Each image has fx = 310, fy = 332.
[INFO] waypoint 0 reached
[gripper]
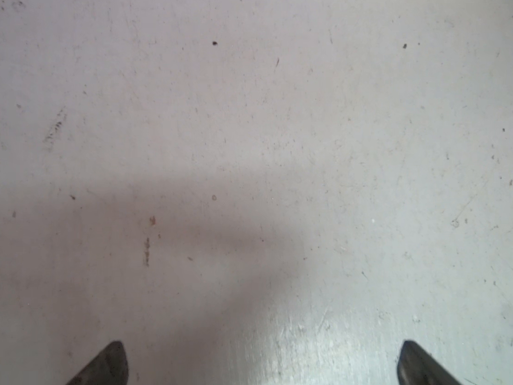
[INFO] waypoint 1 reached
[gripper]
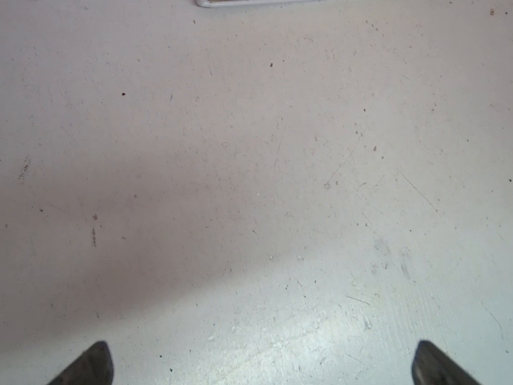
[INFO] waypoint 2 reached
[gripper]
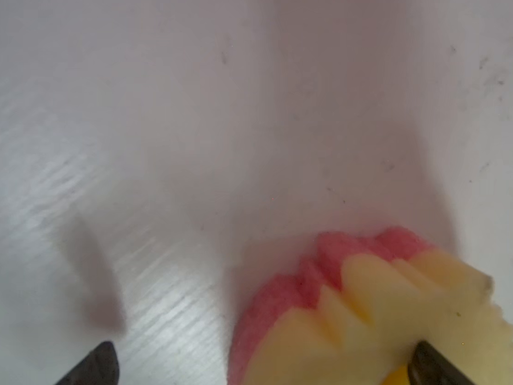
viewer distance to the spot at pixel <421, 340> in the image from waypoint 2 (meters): 0.085
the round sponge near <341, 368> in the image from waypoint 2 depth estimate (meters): 0.081
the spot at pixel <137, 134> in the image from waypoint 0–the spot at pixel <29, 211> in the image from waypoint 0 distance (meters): 0.045
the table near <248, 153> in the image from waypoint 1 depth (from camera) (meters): 0.224
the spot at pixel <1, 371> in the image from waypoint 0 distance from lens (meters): 0.105
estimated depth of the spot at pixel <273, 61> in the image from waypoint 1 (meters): 0.239
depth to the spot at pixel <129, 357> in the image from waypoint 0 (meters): 0.117
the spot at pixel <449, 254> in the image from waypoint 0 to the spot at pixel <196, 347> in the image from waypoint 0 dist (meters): 0.140
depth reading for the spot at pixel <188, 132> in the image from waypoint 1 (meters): 0.214
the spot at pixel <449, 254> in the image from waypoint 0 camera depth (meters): 0.169
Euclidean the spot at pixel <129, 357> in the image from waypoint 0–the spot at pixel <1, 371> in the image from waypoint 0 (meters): 0.039
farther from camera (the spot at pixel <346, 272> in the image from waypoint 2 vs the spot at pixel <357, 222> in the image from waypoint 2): spot at pixel <357, 222> in the image from waypoint 2
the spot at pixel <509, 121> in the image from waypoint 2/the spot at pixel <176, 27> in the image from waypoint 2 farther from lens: spot at pixel <509, 121> in the image from waypoint 2
